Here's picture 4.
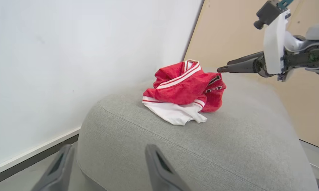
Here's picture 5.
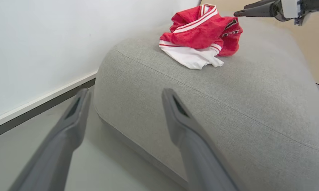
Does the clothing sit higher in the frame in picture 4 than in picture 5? no
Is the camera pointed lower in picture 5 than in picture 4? yes
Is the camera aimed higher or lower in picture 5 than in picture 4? lower
